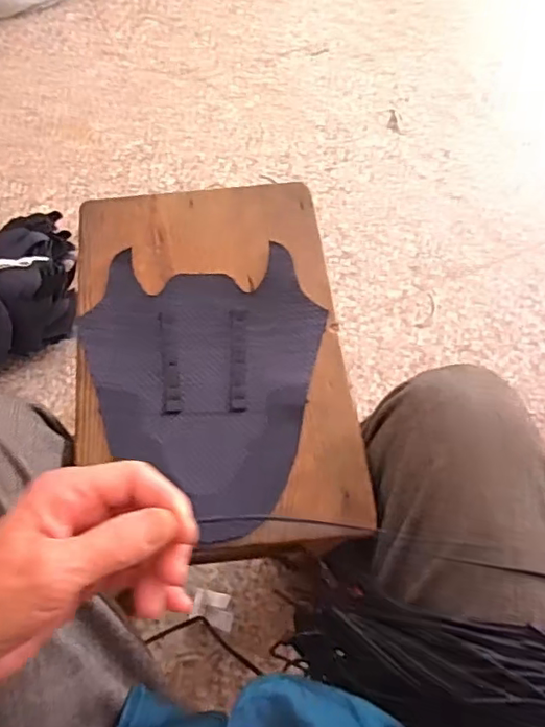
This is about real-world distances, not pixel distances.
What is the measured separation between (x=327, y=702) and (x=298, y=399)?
21.0 cm

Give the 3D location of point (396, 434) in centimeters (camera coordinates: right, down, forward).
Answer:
(9.2, 5.1, 48.6)

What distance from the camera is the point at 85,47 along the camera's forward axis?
3.936ft

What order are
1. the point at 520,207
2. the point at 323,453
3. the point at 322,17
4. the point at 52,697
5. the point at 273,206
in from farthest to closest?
the point at 322,17 → the point at 520,207 → the point at 273,206 → the point at 323,453 → the point at 52,697

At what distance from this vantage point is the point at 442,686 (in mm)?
407

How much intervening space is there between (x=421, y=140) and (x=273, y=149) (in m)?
0.279

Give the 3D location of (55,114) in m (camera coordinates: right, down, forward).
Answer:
(-0.428, -0.493, 1.129)

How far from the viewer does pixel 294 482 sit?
1.608 ft

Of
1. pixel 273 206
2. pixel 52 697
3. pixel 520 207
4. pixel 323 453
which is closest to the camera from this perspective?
pixel 52 697

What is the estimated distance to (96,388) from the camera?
504 mm

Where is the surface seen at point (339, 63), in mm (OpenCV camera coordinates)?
(137, -616, 1216)

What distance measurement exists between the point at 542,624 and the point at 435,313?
0.644m

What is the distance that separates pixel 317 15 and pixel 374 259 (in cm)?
61.4

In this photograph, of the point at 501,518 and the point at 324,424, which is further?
the point at 324,424

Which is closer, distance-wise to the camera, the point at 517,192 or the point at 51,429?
the point at 51,429

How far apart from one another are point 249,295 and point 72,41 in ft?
3.253

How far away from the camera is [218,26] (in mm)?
1238

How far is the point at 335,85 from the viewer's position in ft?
3.913

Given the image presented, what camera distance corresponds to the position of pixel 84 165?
42.77 inches

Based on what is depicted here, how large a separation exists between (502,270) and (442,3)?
2.233 ft

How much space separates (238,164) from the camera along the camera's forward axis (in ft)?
3.674

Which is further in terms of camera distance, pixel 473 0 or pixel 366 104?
pixel 473 0

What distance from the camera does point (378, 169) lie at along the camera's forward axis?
1.119 meters
